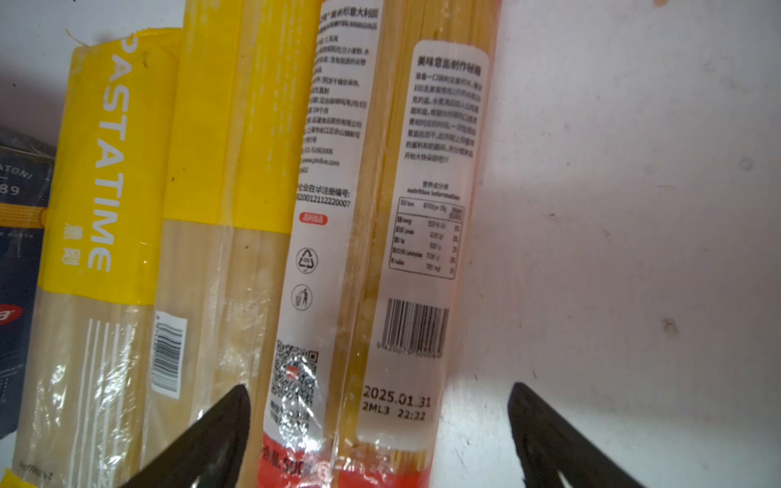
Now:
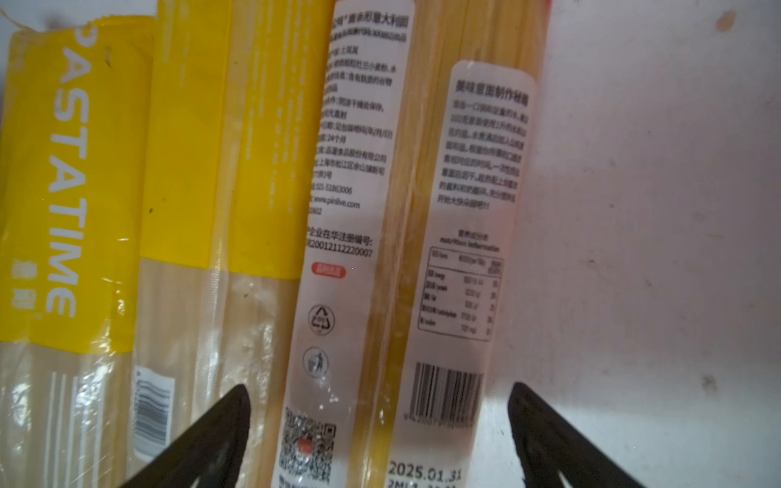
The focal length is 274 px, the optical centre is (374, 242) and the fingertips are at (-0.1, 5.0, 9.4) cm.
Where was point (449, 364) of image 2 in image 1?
[417, 299]
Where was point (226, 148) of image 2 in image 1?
[234, 125]
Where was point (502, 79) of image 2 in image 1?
[457, 54]
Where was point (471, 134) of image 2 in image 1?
[432, 100]
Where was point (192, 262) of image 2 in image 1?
[204, 219]
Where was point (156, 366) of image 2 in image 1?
[172, 310]
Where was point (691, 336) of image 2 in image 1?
[649, 281]
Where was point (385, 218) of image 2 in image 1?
[360, 174]
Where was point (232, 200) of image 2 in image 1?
[237, 166]
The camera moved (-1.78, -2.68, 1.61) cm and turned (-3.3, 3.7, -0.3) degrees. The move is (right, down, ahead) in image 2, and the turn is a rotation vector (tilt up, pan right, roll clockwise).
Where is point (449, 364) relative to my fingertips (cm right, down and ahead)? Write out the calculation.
Match in image 1: (417, 299)
Lens distortion: small
With the camera's turn undone = (417, 299) rotated by (3.3, -3.7, 0.3) degrees = (398, 282)
Disparity in y = 282 - 364 = -82 px
Pixels from centre = 282 - 242 = 40 px
Depth = (focal length * move down - pixels from centre * move ahead) / disparity = (274 * (-2.68) - 40 * 1.61) / (-82) = (-734.32 - 64.4) / (-82) = -798.72 / (-82) = 9.7 cm
Right of the camera: about 2.7 cm
Down from the camera: about 4.1 cm
From the fingertips = (right, down, depth) - fingertips = (2.7, 4.1, 9.7) - (-0.1, 5.0, 9.4) = (2.8, -0.9, 0.3) cm
Between the fingers? maybe
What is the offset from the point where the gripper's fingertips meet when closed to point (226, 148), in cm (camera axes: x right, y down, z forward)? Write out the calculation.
Match in image 1: (234, 125)
Lens distortion: small, but non-square pixels can throw off triangulation
Depth: about 11.2 cm
Right of the camera: about -6.0 cm
Down from the camera: about -3.6 cm
From the fingertips = (right, down, depth) - fingertips = (-6.0, -3.6, 11.2) - (-0.1, 5.0, 9.4) = (-5.9, -8.6, 1.8) cm
Between the fingers? no
